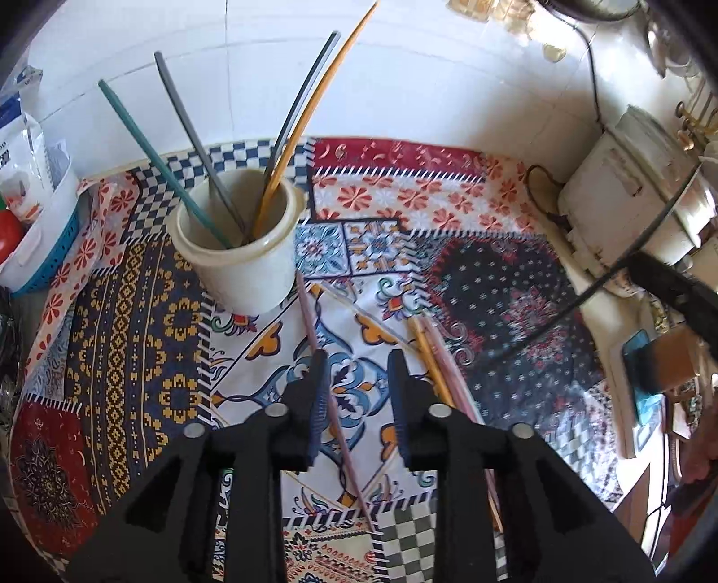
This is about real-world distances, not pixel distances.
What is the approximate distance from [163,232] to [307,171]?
188 millimetres

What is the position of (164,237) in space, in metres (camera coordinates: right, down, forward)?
(-0.217, -0.057, 0.246)

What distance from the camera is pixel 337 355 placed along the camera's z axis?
22.3 centimetres

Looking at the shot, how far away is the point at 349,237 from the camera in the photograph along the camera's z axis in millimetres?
284

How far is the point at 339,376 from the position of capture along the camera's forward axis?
0.704ft

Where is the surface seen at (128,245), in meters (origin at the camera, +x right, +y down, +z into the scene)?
(-0.268, -0.050, 0.234)

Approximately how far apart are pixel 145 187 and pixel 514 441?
435mm

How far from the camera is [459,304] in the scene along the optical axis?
0.267 m

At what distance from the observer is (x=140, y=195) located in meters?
0.270

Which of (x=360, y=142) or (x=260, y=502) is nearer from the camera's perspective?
(x=260, y=502)

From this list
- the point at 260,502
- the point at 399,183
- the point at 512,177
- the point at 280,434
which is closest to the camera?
the point at 260,502

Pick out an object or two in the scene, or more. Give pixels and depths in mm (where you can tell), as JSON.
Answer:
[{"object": "white cup", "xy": [238, 251], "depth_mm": 148}, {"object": "blue basket", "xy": [41, 237]}, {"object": "white rice cooker", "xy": [628, 193]}, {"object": "pink chopstick", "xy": [331, 400]}, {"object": "dark grey chopstick", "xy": [597, 282]}]

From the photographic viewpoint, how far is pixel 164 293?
8.61 inches

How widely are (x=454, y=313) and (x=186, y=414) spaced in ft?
0.855

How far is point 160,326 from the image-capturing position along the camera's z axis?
20.3 cm

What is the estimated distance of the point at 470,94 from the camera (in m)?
0.265

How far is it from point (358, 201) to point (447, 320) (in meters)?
0.168

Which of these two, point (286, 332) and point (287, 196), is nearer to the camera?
point (287, 196)
